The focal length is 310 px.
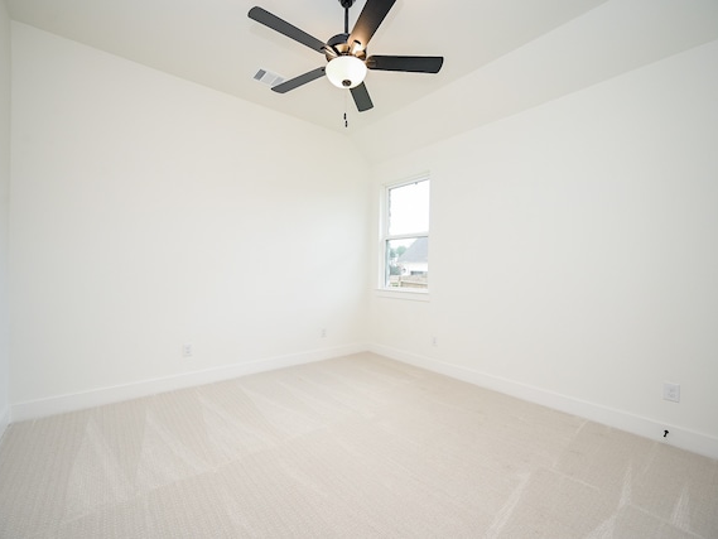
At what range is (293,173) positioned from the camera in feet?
12.2

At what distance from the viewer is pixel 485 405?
2.71 m

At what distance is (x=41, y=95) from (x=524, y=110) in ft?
12.9

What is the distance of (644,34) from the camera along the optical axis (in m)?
2.08

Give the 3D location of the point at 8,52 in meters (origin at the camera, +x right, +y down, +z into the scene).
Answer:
(-2.46, -1.52, 2.19)

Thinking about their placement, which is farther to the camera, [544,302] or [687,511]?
[544,302]

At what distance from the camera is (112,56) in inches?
103

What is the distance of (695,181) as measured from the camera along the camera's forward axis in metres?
2.06

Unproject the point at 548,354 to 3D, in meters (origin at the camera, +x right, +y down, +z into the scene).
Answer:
(1.63, 0.73, 2.71)

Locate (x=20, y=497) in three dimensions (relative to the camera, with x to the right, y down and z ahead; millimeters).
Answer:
(-1649, 1114, 1525)

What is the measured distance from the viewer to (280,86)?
2.30m

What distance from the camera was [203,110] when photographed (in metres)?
3.07

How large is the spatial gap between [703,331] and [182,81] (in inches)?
179

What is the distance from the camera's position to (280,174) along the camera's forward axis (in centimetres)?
361

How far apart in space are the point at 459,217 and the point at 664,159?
1599 millimetres

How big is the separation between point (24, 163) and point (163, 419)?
7.03ft

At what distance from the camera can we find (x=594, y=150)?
8.12 feet

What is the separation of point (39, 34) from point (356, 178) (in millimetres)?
3135

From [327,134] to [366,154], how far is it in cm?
63

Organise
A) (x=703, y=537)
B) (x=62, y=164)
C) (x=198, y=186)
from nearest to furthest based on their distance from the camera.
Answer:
(x=703, y=537)
(x=62, y=164)
(x=198, y=186)

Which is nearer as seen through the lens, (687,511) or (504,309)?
(687,511)

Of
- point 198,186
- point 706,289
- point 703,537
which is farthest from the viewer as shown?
point 198,186

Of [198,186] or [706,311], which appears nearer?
[706,311]
